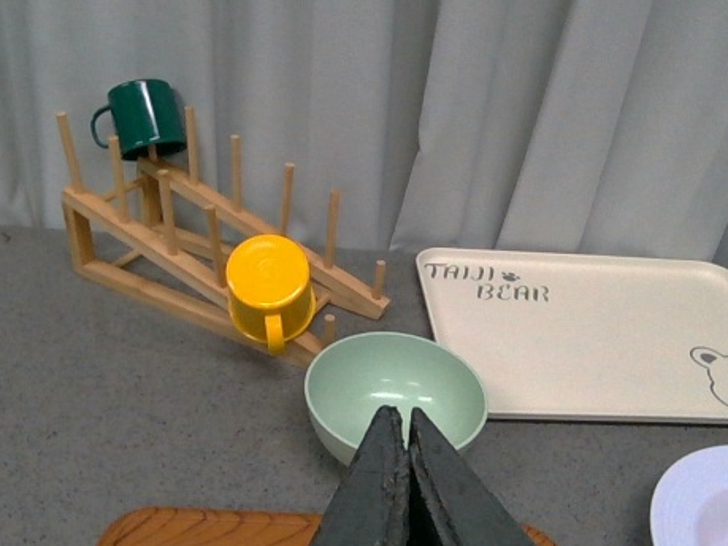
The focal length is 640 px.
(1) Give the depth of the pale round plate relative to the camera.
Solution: 432 mm.
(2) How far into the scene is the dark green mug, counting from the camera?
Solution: 650 mm.
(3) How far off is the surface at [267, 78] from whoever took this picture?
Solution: 663 mm.
